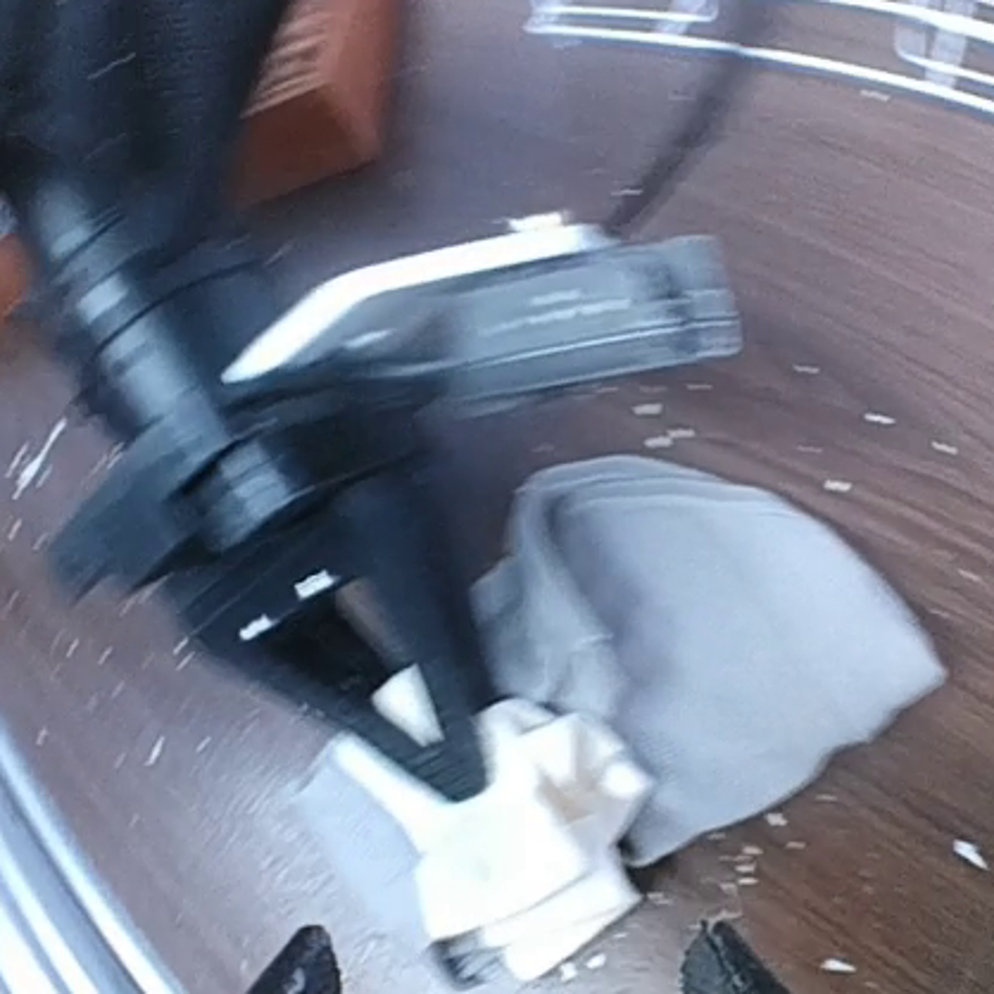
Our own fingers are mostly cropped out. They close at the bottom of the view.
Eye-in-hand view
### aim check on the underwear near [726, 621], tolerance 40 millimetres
No.

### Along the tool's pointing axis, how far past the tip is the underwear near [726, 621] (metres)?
0.118 metres.

